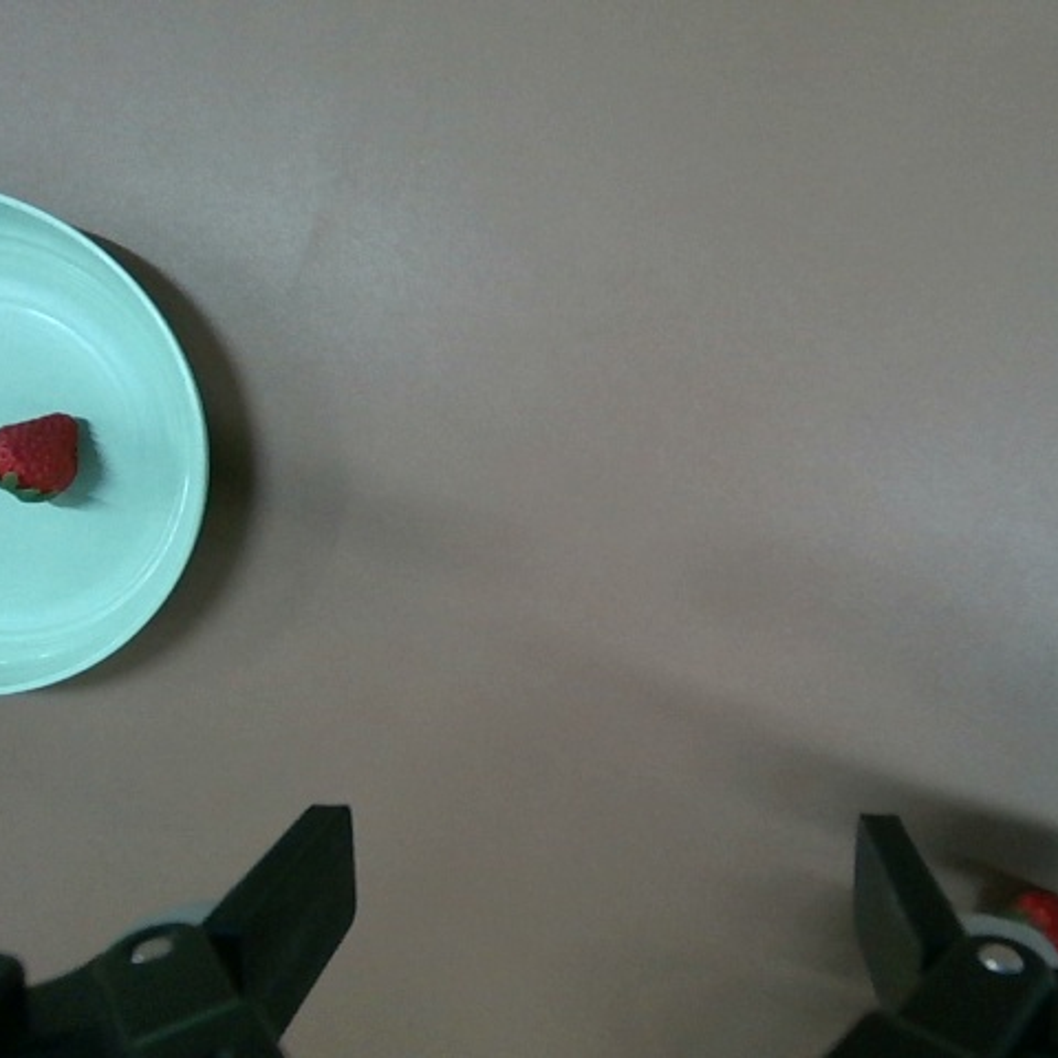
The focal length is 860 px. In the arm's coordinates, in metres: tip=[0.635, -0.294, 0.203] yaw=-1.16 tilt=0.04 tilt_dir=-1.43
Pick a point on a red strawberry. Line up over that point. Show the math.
Red strawberry: at (27, 457)
Where the gripper would land: (618, 636)
Gap right in the picture ≈ -0.227 m
Gap up in the picture ≈ 0.082 m
Picture right, in the arm's axes = (cos(yaw), sin(yaw)) = (cos(-1.16), sin(-1.16)) = (0.399, -0.917)
Picture up, in the arm's axes = (-sin(yaw), cos(yaw)) = (0.917, 0.399)
Move = gap right × picture right + gap up × picture up = -0.227 × (0.399, -0.917) + 0.082 × (0.917, 0.399) = (-0.015, 0.241) m
Target = tip + move = (0.635, -0.294) + (-0.015, 0.241) = (0.620, -0.053) m
Length of the move = √((-0.015)² + 0.241²) = 0.241 m
Lined up to begin with (within 0.02 m)? 0.241 ≥ 0.02, so no
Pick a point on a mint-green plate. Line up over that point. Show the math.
Mint-green plate: at (58, 583)
Where the gripper would land: (618, 636)
Gap right in the picture ≈ -0.234 m
Gap up in the picture ≈ 0.029 m
Picture right, in the arm's axes = (cos(yaw), sin(yaw)) = (cos(-1.16), sin(-1.16)) = (0.399, -0.917)
Picture up, in the arm's axes = (-sin(yaw), cos(yaw)) = (0.917, 0.399)
Move = gap right × picture right + gap up × picture up = -0.234 × (0.399, -0.917) + 0.029 × (0.917, 0.399) = (-0.067, 0.226) m
Target = tip + move = (0.635, -0.294) + (-0.067, 0.226) = (0.568, -0.068) m
Length of the move = √((-0.067)² + 0.226²) = 0.236 m
Lined up to begin with (within 0.02 m)? 0.236 ≥ 0.02, so no
